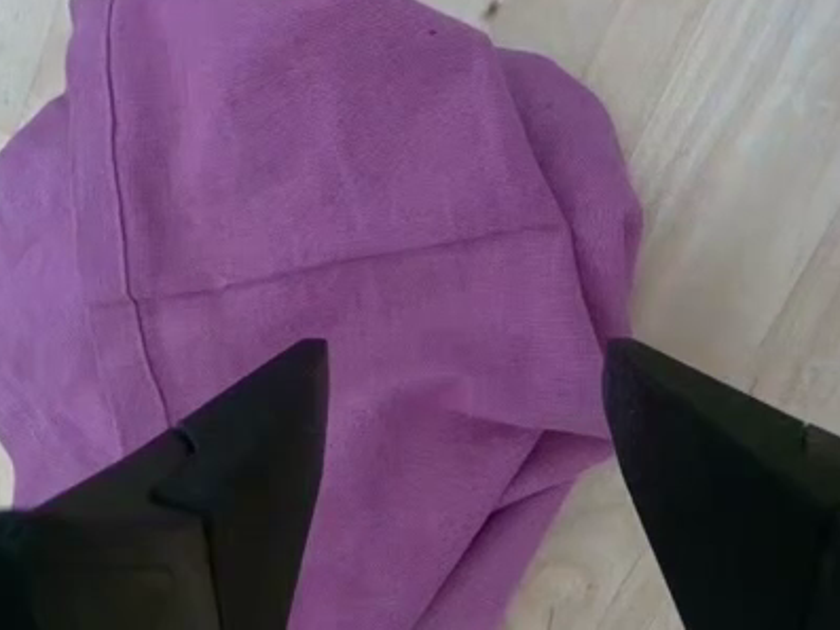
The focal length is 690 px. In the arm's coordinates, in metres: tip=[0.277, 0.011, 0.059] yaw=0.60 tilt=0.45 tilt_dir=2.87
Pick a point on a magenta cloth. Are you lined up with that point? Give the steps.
Magenta cloth: pixel (322, 229)
Going straight down, the gripper lands at: (518, 337)
Error right in the image ≈ -0.046 m
Error up in the image ≈ 0.024 m
Image right, in the arm's axes = (cos(yaw), sin(yaw)) = (cos(0.60), sin(0.60)) = (0.825, 0.565)
Image up, in the arm's axes = (-sin(yaw), cos(yaw)) = (-0.565, 0.825)
Move = error right * image right + error up * image up = -0.046 * (0.825, 0.565) + 0.024 * (-0.565, 0.825) = (-0.052, -0.006) m
Target = tip + move = (0.277, 0.011) + (-0.052, -0.006) = (0.225, 0.005) m
Distance to move = sqrt((-0.052)^2 + (-0.006)^2) = 0.052 m
Lined up (within 0.02 m)? 0.052 >= 0.02, so no
